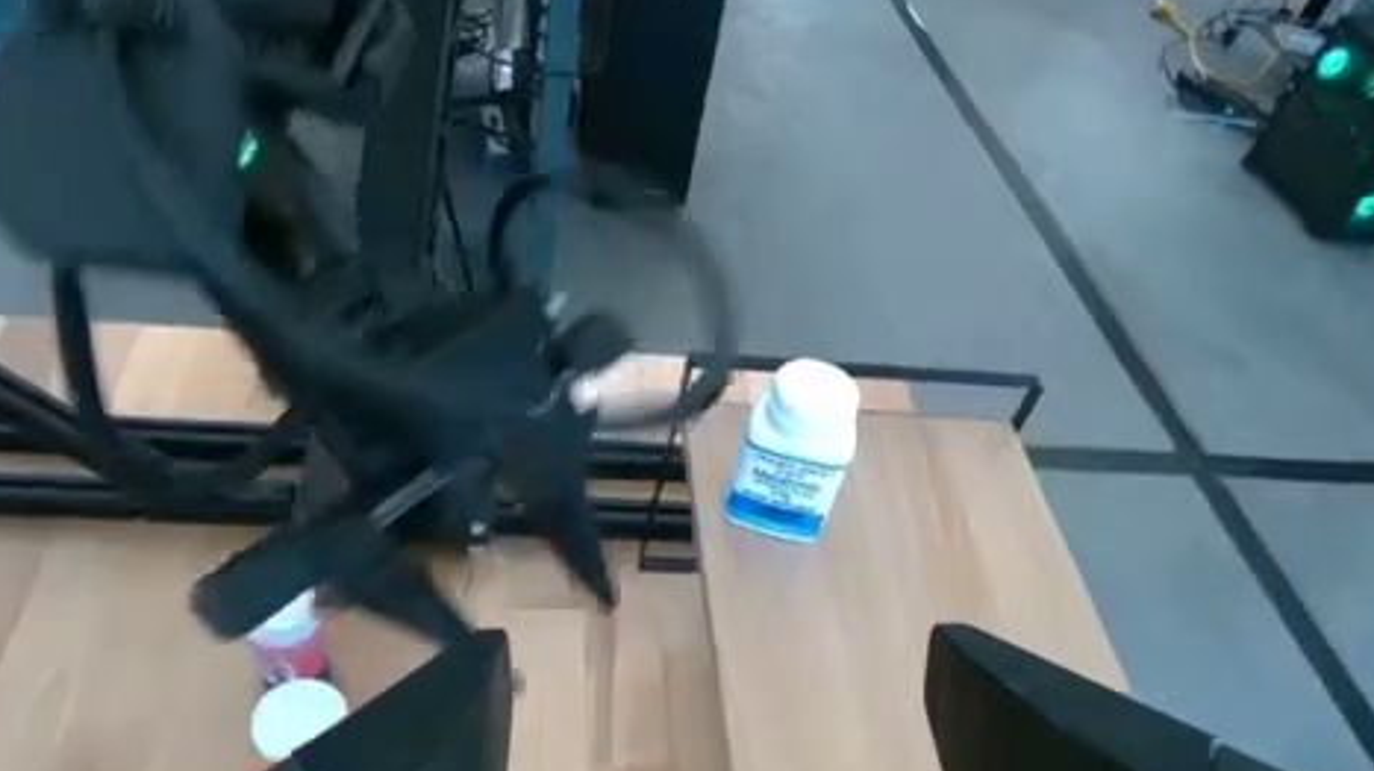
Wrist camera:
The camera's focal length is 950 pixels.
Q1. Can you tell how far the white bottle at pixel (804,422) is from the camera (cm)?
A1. 42.3 cm from the camera.

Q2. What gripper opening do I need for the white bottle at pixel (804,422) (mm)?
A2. Around 47 mm across.

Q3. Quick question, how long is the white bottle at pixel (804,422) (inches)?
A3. 3.4 in or so.

